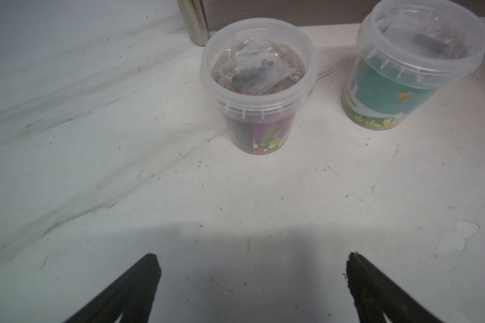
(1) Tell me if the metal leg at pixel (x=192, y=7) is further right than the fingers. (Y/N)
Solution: N
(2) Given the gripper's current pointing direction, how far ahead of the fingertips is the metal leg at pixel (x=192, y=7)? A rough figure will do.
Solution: The metal leg at pixel (x=192, y=7): 16 cm.
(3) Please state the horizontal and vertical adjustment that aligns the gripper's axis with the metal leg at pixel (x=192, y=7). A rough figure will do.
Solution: Go 6 cm to the left and 12 cm up.
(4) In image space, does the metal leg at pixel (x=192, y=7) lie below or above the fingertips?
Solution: In the picture, the metal leg at pixel (x=192, y=7) is above the fingertips.
